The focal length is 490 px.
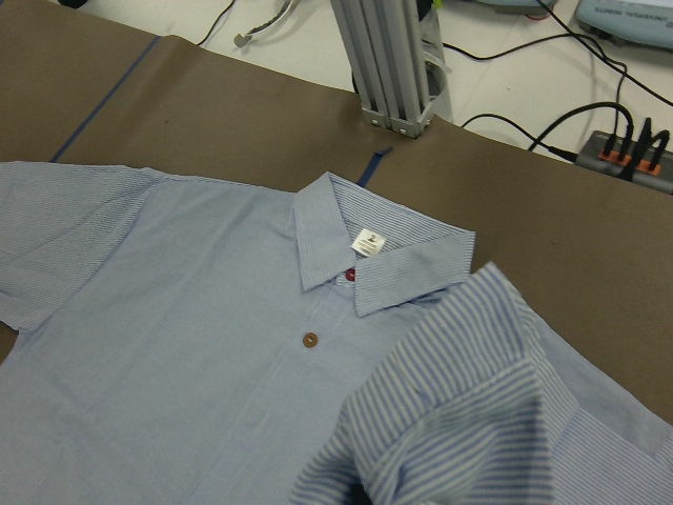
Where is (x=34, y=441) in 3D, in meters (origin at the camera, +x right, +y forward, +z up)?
(-0.286, 0.456, -0.180)

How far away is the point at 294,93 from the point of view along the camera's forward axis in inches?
22.38

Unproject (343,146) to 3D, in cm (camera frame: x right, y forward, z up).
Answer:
(0.6, 51.6, 11.1)

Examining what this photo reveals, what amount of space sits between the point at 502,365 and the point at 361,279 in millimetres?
292

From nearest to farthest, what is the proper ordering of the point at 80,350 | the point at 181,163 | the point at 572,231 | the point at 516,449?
the point at 516,449 → the point at 572,231 → the point at 80,350 → the point at 181,163

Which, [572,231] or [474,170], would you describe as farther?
[474,170]

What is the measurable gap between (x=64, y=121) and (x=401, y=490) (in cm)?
69.2

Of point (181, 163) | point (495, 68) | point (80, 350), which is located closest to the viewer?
point (80, 350)

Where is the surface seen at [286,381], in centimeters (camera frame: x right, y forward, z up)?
(-4.4, 41.9, -11.2)

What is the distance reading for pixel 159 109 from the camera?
24.39 inches

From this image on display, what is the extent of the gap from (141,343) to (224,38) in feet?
1.834

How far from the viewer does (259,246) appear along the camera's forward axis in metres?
0.488

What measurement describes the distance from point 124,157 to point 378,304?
1.250 ft

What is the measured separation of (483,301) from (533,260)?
29.0cm

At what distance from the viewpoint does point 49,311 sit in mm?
521

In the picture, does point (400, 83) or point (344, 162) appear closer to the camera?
point (400, 83)

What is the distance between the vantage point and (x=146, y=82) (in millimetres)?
650

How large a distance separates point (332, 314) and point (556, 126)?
364 millimetres

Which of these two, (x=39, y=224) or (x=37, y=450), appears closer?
(x=37, y=450)

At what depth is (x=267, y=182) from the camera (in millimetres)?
524

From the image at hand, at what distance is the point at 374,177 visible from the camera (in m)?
0.491

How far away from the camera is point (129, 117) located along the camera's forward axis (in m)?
0.629

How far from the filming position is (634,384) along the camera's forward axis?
355 millimetres
